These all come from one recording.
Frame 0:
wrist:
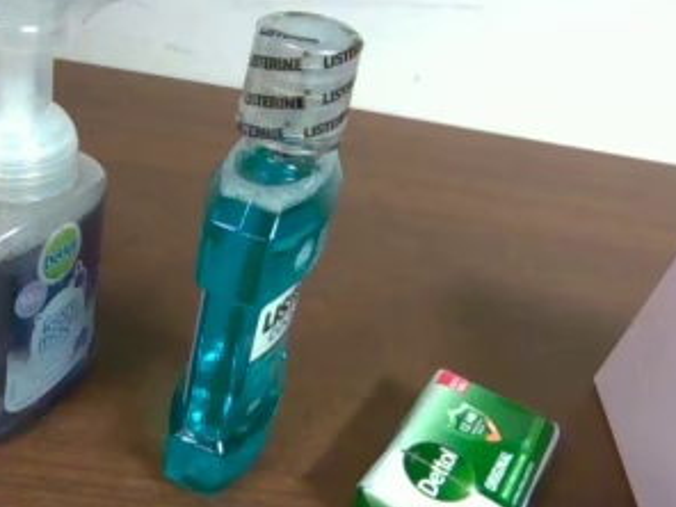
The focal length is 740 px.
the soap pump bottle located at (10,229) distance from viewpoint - 223 millimeters
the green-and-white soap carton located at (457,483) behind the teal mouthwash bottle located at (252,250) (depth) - 71 millimeters
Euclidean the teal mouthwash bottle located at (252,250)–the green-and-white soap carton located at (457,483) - 132 millimeters
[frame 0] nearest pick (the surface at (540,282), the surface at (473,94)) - the surface at (540,282)
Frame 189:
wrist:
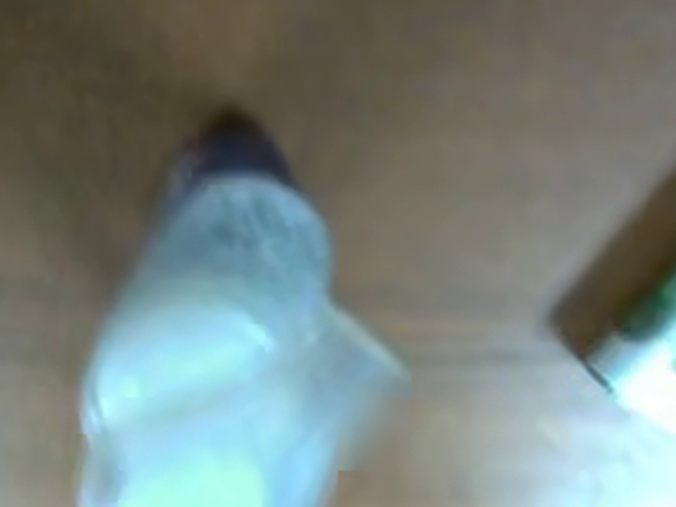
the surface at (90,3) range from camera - 236 millimeters
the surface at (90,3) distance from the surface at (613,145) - 182 millimeters
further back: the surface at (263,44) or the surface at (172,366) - the surface at (263,44)
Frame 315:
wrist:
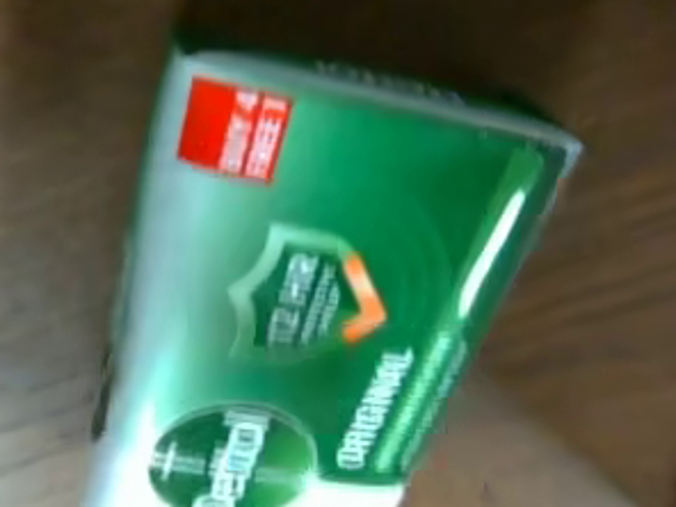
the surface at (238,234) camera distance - 97 millimeters
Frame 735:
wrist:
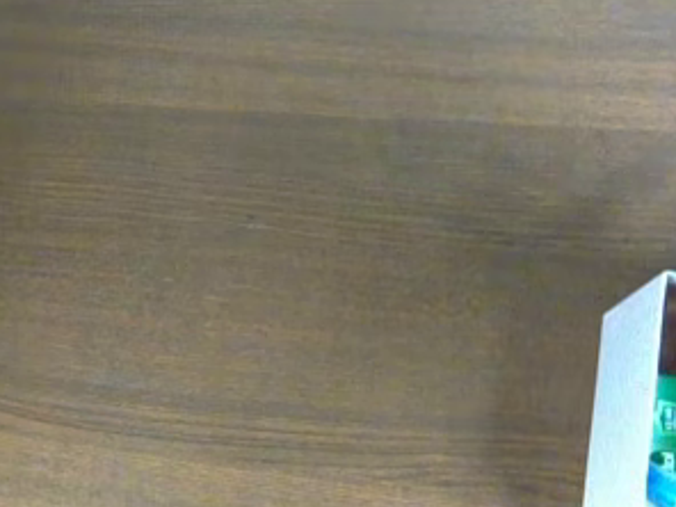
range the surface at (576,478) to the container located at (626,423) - 69 millimeters
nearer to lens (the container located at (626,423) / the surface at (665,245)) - the container located at (626,423)
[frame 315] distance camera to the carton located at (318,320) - 105 millimeters
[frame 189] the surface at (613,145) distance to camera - 275 millimeters
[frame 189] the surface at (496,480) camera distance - 309 millimeters
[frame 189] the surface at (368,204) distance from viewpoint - 269 millimeters
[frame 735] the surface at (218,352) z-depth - 532 millimeters
